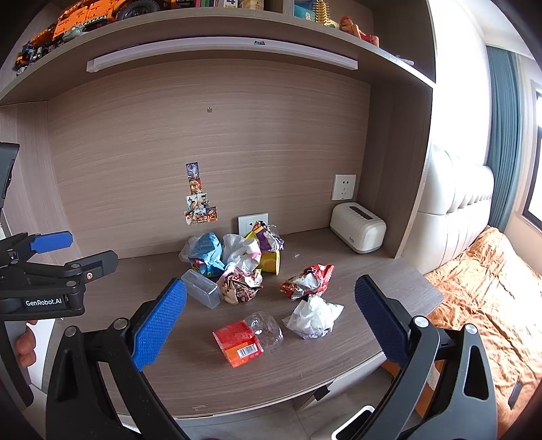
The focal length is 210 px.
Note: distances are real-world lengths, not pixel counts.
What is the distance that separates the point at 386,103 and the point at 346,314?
571mm

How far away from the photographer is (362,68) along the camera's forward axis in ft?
1.130

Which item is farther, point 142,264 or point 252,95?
point 142,264

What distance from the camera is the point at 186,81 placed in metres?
0.353

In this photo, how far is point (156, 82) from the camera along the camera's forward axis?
0.328 m

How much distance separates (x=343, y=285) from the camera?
0.456 m

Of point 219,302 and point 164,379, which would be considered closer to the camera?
point 164,379

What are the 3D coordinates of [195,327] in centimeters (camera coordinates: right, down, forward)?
(-14.2, 20.1, 34.2)

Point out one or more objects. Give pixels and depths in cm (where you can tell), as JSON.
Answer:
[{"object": "orange plastic wrapper", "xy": [239, 343], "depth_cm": 28.3}, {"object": "orange-covered bed", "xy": [484, 287]}, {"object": "crumpled white tissue", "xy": [313, 316], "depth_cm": 32.5}, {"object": "wooden desk", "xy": [338, 369], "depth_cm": 27.3}, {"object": "red snack bag", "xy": [308, 280], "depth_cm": 38.2}, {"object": "white toaster", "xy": [357, 227], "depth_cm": 54.7}]

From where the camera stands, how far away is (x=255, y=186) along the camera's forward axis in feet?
1.764

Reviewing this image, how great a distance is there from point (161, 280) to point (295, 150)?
47.5cm

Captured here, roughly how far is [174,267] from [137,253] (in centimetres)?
13.8

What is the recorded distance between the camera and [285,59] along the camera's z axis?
368 millimetres

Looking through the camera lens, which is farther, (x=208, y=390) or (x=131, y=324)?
(x=208, y=390)

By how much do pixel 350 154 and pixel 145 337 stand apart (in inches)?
25.83

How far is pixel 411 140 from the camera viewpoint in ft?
1.375

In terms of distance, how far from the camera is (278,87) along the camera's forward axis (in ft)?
1.402

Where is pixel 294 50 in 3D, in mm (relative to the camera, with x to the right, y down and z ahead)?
(41, -291, 261)
